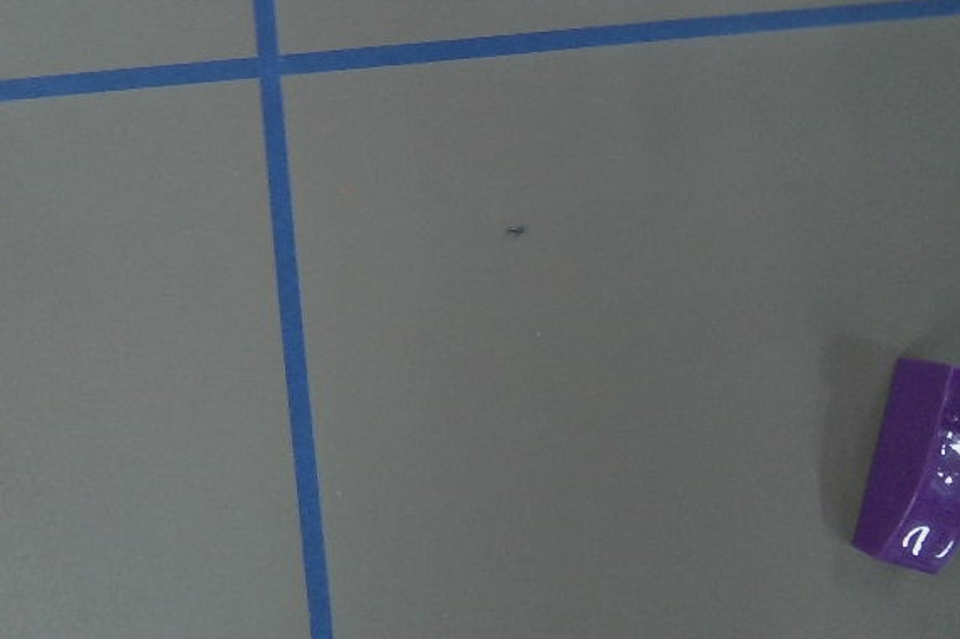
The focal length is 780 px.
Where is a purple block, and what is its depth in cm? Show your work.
Position in the image: (922, 488)
Endpoints: (904, 566), (953, 368)
Apparent span = √((953 - 904)² + (566 - 368)²) = 204 px
Physical span ≈ 9.2 cm
Distance from the camera = focal length · physical span / apparent span = 780 · 9.2 / 204 = 35.2 cm
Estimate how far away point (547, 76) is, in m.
0.38
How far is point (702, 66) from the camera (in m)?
0.38
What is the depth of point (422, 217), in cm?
36.9
